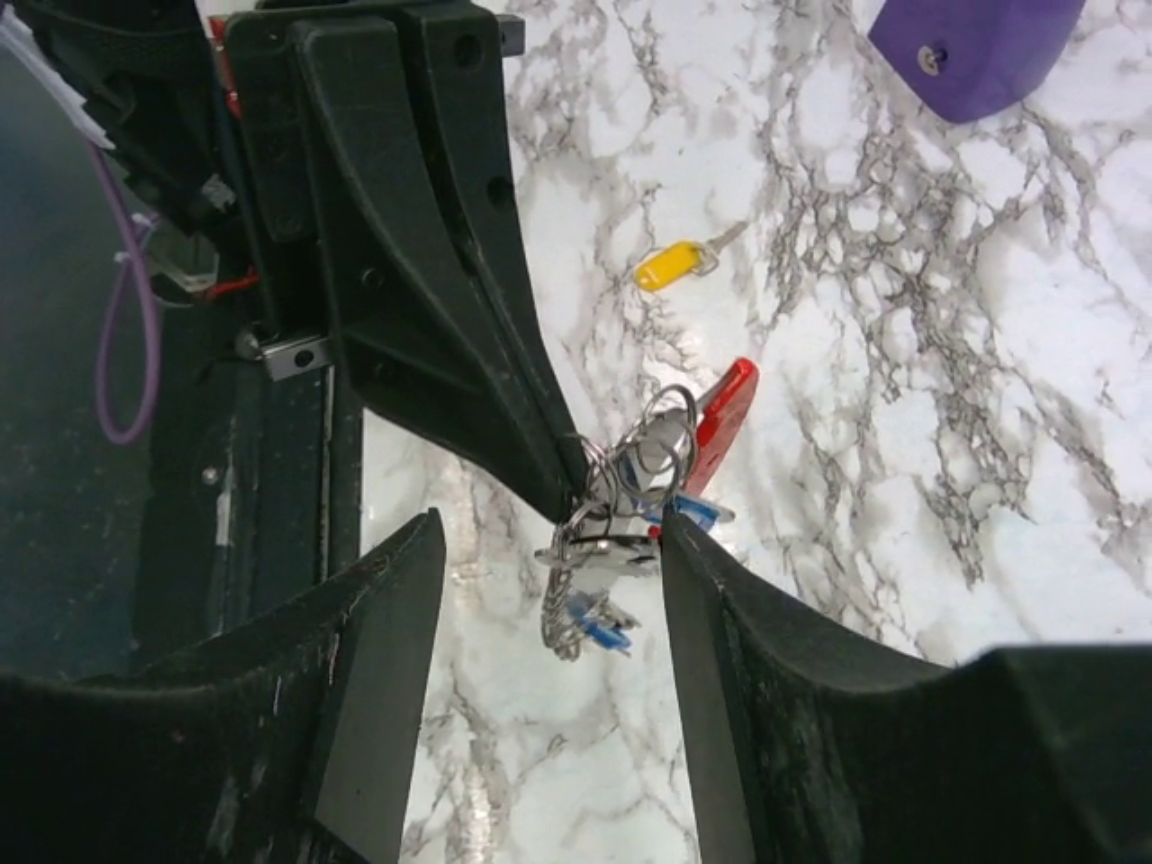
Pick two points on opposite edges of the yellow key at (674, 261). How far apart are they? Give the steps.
True size ≈ 5.0 cm
Endpoints: (636, 283), (699, 248)
Apparent size = √((699 − 636)² + (283 − 248)²) = 72 px
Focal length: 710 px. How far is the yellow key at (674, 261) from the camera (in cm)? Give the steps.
Distance = focal length × true size ÷ apparent size = 710 × 5.0 ÷ 72 = 49.3 cm
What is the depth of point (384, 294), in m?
0.194
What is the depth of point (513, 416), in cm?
17.4
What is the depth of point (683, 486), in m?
0.180
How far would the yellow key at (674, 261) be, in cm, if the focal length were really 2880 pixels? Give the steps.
Distance = focal length × true size ÷ apparent size = 2880 × 5.0 ÷ 72 = 200.0 cm
